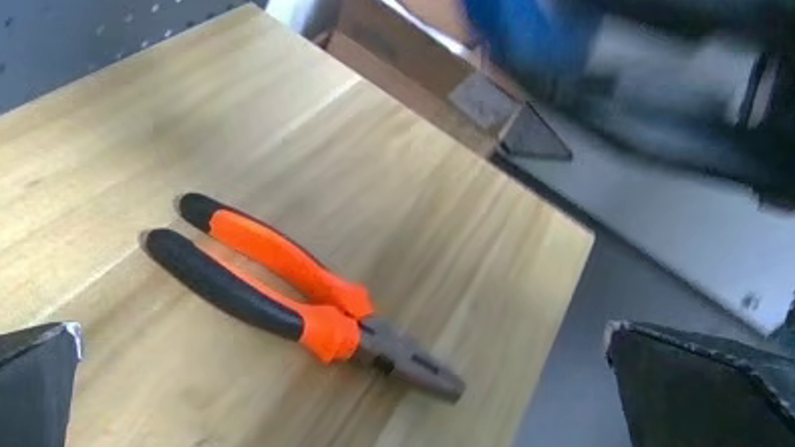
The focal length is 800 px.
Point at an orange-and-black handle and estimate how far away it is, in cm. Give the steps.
Location: (325, 329)
Edge pixels: (143, 242), (356, 346)
Size in pixels = sqrt((356 - 143)**2 + (346 - 242)**2) = 237 px
True size ~ 10.4 cm
Distance from the camera = focal length * true size / size in pixels = 800 * 10.4 / 237 = 35.1 cm
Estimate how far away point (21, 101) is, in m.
0.389
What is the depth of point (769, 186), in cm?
18.7
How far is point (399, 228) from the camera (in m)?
0.445
